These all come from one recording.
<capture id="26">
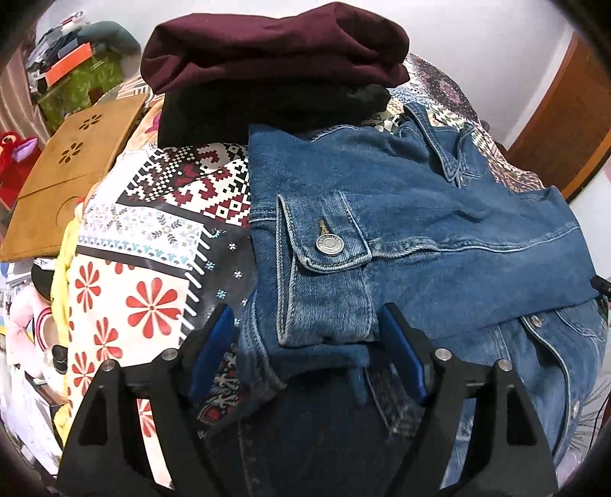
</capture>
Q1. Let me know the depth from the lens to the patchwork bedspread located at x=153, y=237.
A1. 0.146 m

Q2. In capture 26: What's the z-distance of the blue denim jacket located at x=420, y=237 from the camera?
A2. 0.157 m

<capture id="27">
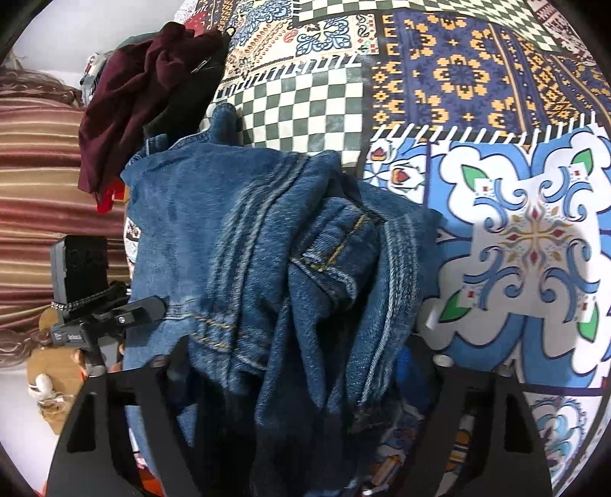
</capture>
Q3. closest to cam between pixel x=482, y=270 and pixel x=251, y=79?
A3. Pixel x=482, y=270

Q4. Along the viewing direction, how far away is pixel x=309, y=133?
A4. 0.191 m

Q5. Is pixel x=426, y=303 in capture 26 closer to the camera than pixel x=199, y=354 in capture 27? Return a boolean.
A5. False

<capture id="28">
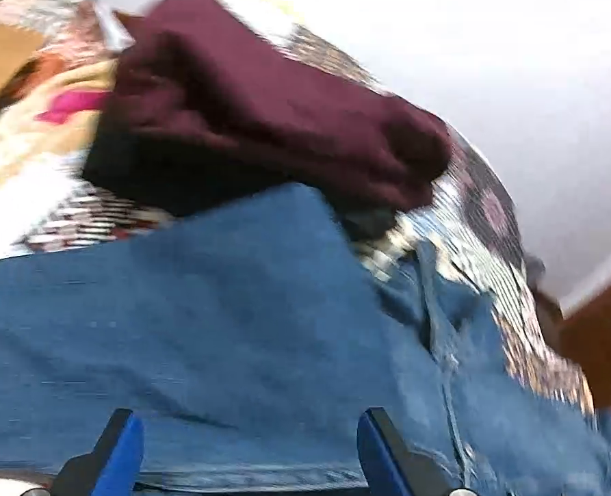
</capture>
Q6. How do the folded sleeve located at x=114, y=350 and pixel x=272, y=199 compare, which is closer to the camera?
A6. The folded sleeve located at x=114, y=350

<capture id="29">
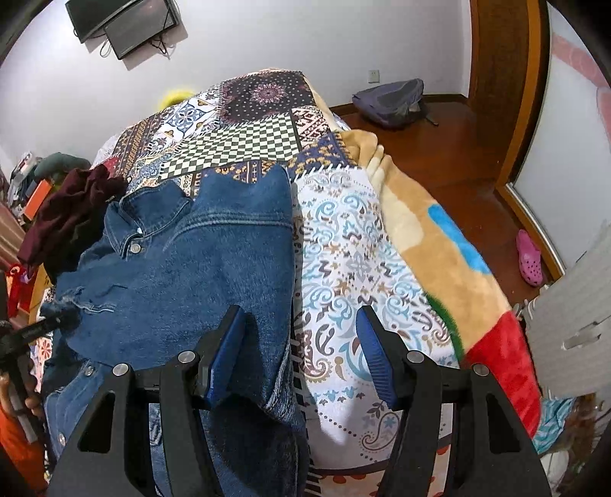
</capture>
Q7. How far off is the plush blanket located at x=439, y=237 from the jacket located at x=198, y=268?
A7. 0.206 m

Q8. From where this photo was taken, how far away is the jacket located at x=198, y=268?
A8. 0.138 m

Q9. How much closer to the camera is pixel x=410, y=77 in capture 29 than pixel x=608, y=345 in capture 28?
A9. 0.555 m

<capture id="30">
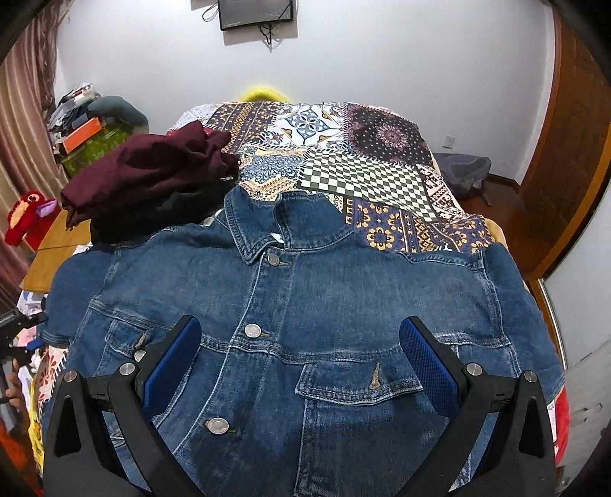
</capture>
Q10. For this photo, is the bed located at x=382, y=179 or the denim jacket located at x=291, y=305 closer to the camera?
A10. The denim jacket

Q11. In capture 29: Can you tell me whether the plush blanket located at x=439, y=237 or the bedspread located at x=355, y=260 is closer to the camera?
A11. The bedspread

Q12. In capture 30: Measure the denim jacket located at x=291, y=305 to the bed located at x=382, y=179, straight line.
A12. 0.348 m

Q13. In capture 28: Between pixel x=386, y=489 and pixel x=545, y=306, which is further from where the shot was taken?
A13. Pixel x=545, y=306

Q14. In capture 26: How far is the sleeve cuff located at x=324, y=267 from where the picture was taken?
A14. 0.127 m

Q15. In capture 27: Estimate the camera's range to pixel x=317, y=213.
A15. 0.106 m

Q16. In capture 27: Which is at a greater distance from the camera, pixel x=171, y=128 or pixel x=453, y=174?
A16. Pixel x=171, y=128

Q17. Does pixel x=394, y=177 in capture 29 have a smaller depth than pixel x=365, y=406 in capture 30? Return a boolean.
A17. False

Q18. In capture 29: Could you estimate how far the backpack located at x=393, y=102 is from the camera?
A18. 1.048 m

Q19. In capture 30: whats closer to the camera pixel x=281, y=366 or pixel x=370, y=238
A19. Pixel x=281, y=366

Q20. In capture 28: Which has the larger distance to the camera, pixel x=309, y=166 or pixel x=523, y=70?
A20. Pixel x=523, y=70

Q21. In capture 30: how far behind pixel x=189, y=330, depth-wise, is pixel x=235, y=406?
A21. 0.064 m

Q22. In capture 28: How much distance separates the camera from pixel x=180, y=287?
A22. 0.207 m

